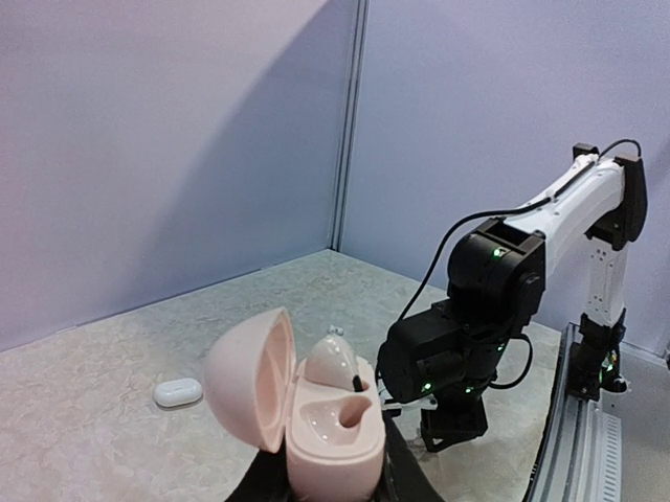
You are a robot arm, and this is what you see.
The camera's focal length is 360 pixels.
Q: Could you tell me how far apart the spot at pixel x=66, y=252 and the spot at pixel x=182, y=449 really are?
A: 39.5 cm
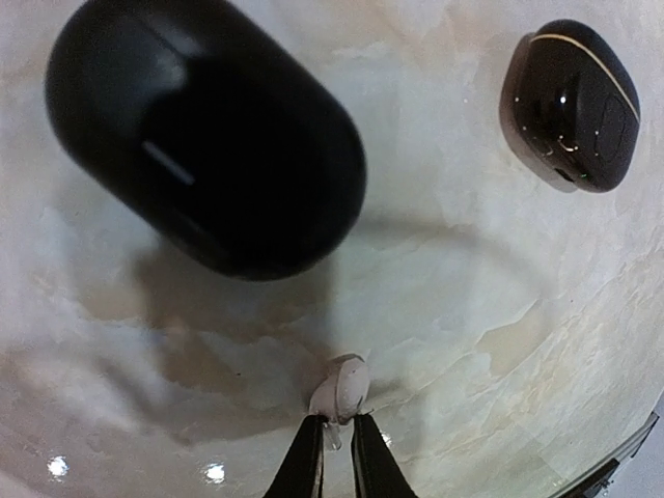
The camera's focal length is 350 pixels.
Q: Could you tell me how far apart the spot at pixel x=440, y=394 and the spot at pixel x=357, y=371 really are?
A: 3.9 cm
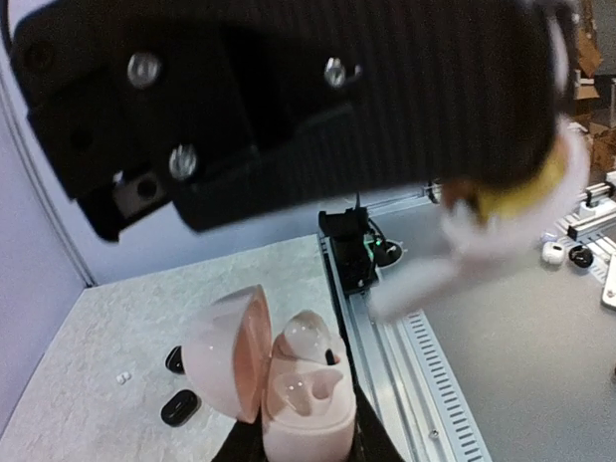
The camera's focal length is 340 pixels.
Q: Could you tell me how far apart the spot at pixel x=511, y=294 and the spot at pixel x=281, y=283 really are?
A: 43.8 cm
